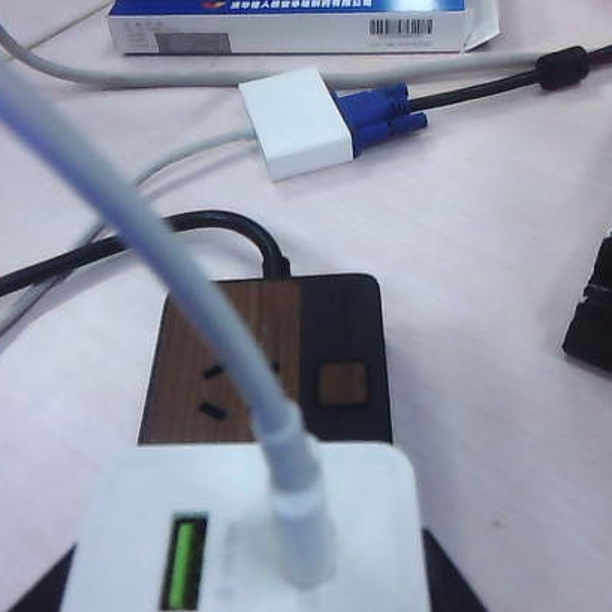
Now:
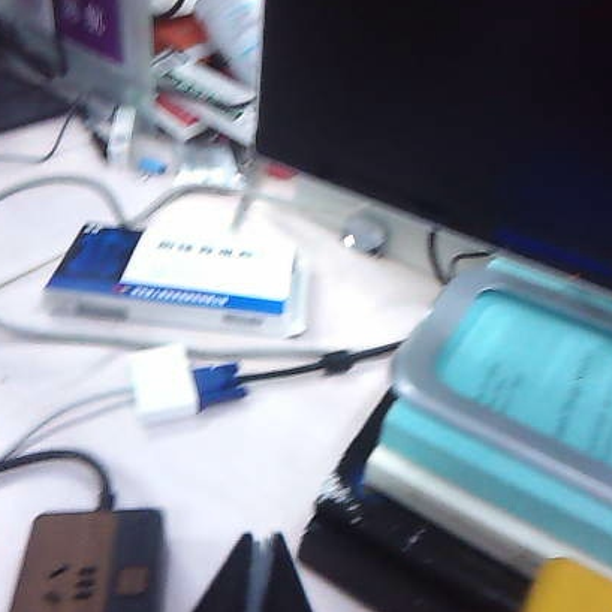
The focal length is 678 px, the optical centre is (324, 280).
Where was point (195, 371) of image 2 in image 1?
[340, 99]
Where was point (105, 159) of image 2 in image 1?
out of view
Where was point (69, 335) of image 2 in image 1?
[154, 78]
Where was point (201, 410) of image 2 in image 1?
[357, 155]
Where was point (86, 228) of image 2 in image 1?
out of view
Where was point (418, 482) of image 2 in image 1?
out of view
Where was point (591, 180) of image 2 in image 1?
out of view
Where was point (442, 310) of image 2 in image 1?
out of view
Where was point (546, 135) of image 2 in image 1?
out of view
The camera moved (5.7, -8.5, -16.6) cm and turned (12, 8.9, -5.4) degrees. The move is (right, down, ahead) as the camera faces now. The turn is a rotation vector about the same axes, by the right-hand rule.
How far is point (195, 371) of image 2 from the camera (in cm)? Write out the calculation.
Match in image 1: (340, 99)
Lens distortion: small
Without the rotation = (340, 99) rotated by (-12, -8.9, 5.4) degrees = (245, 242)
Parallax in y = 242 − 371 = -129 px
Pixels from centre = 242 − 280 = -38 px
Depth = (focal length × move down − pixels from centre × move ahead) / parallax = (678 × (-8.5) − (-38) × (-16.6)) / (-129) = (-5763 − 630.8) / (-129) = -6393.8 / (-129) = 49.6 cm
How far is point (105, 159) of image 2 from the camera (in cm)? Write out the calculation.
Match in image 1: out of view, so can't triangulate
Depth ≈ 74.1 cm
